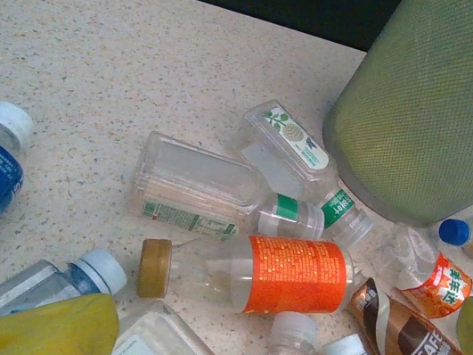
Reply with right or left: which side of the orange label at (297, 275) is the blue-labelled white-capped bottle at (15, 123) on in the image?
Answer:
Left.
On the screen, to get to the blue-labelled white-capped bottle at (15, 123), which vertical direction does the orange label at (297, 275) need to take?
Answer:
Up.
